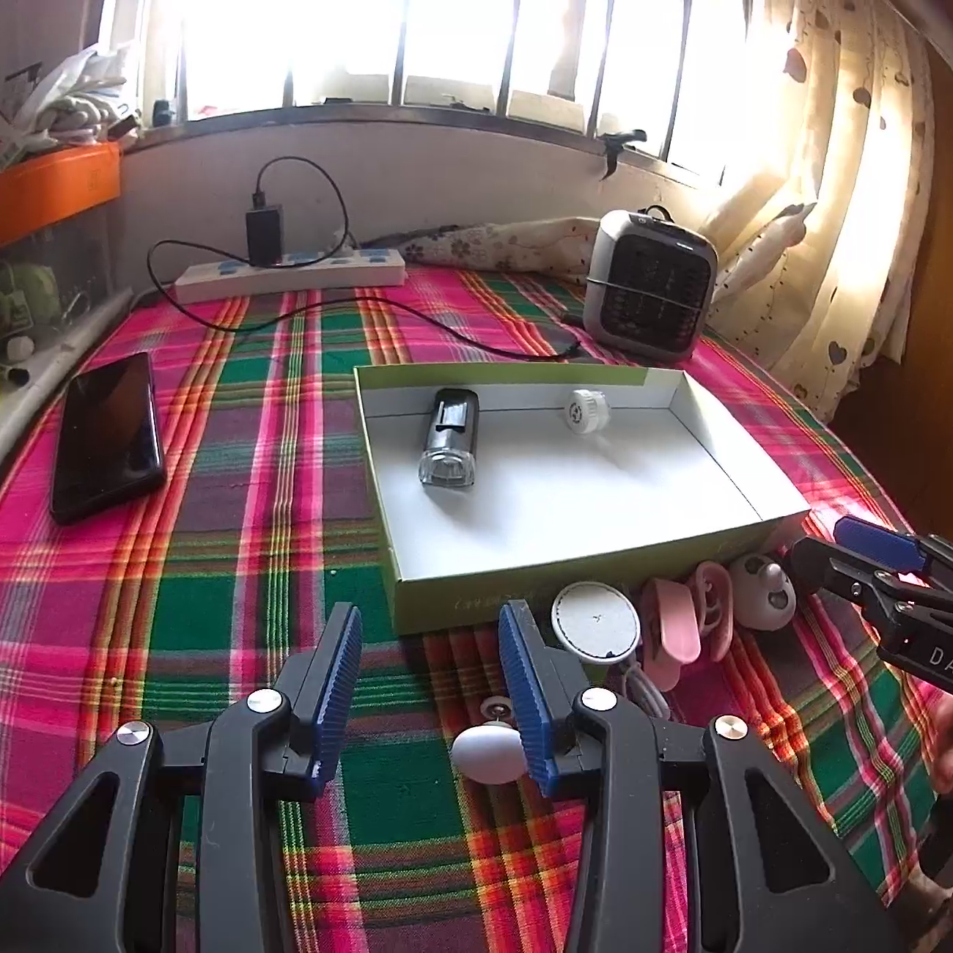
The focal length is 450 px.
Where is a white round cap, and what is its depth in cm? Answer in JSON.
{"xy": [587, 411], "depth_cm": 25.5}
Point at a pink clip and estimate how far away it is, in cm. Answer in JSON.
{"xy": [675, 624], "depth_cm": 15.2}
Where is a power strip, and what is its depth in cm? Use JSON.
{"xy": [290, 276], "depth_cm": 41.8}
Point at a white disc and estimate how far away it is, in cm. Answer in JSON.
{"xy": [596, 624], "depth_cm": 14.2}
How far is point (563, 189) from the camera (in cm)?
50.6
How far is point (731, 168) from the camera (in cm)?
47.0
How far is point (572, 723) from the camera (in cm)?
7.4
